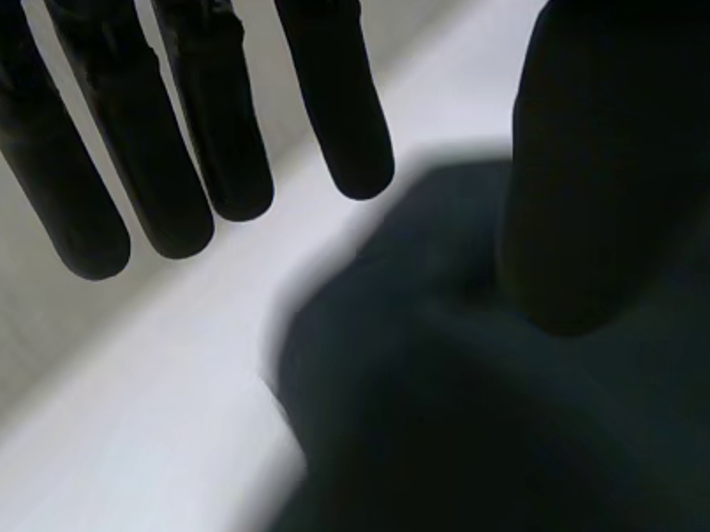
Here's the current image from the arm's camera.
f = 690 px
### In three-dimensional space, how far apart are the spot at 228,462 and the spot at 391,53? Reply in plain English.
Close to 25.1 inches.

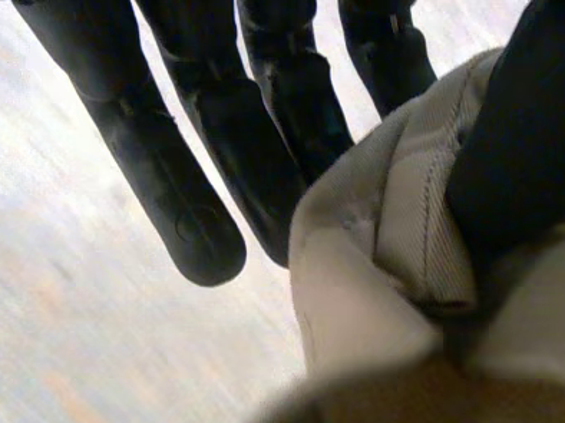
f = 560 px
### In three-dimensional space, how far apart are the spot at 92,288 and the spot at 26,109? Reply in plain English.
Close to 10.0 inches.

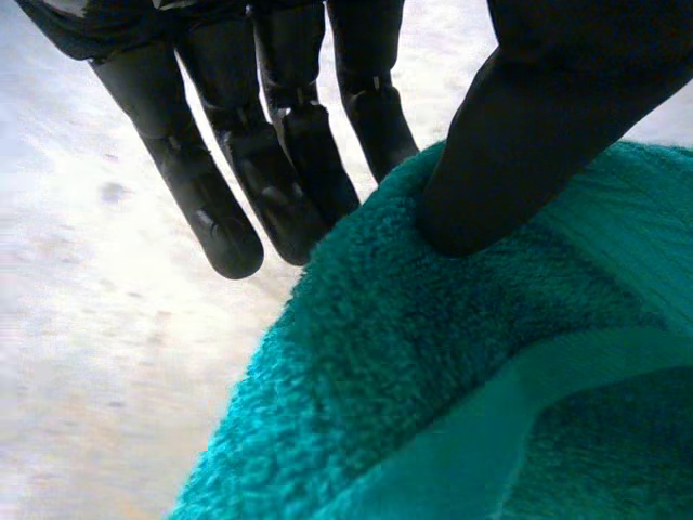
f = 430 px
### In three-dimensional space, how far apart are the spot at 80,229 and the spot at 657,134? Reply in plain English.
Close to 44.1 inches.

